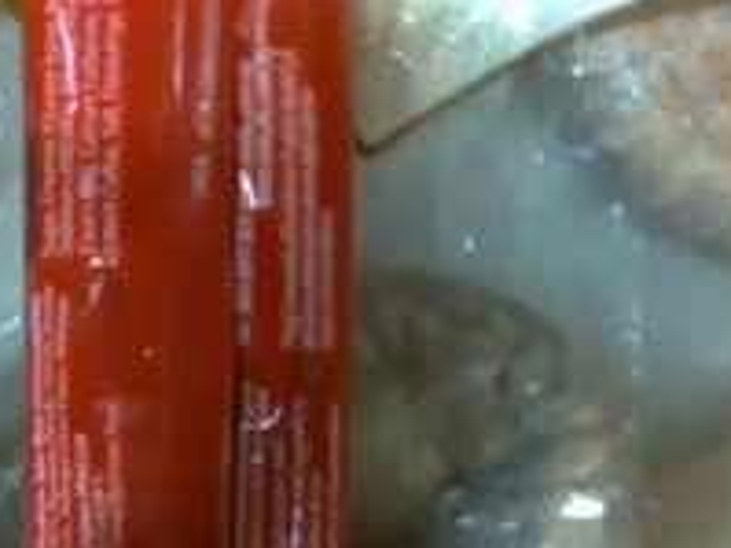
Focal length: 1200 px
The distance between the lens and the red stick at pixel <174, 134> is 0.093 meters.
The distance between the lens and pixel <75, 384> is 0.093 meters.
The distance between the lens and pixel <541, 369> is 0.110 meters.
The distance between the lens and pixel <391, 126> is 0.107 meters.
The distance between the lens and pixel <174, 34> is 0.093 meters.
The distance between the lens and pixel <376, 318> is 0.109 meters.
